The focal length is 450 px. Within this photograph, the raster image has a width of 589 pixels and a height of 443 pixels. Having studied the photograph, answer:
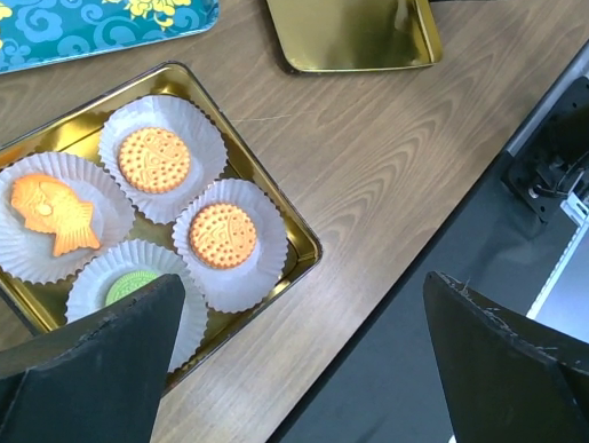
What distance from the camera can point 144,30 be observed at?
1.163ft

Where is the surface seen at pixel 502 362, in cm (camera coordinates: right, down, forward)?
(4.3, 2.9, 8.9)

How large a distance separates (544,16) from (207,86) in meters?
0.436

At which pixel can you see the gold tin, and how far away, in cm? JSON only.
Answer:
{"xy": [305, 253], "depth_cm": 32.3}

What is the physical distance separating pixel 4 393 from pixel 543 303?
0.482 m

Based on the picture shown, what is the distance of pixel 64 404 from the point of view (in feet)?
0.260

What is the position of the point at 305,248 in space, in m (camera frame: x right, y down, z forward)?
(0.008, 0.020, 0.324)

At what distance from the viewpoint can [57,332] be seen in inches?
3.79

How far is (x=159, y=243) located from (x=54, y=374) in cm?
24.4

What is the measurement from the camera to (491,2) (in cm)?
50.7

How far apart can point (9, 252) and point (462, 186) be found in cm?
38.2

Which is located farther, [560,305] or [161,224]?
[560,305]

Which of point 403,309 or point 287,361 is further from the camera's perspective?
point 403,309

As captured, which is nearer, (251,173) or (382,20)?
(251,173)

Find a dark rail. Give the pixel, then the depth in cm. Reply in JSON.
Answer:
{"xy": [400, 329], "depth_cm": 38.1}

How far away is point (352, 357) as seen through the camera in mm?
362

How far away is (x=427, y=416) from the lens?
371 millimetres

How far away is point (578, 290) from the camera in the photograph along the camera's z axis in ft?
1.515

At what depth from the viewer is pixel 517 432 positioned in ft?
0.272
